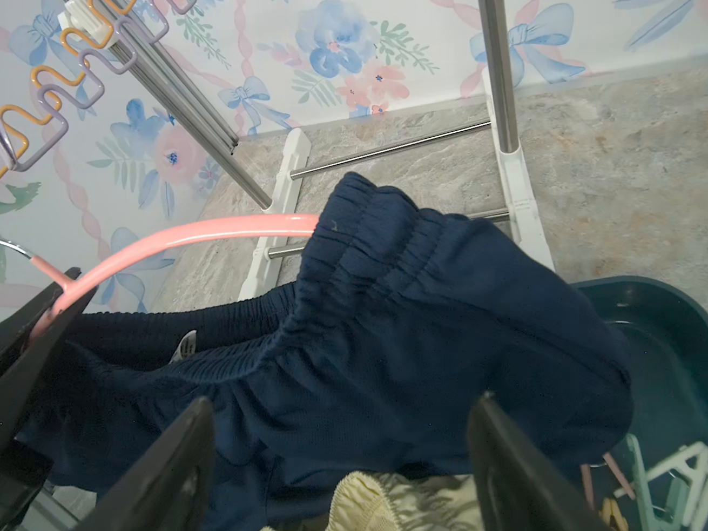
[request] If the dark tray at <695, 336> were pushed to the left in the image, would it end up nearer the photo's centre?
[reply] yes
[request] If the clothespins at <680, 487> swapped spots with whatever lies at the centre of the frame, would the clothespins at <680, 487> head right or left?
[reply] left
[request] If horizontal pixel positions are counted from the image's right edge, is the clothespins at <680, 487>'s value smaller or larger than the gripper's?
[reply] smaller
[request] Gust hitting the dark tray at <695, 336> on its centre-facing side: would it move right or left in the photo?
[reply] right
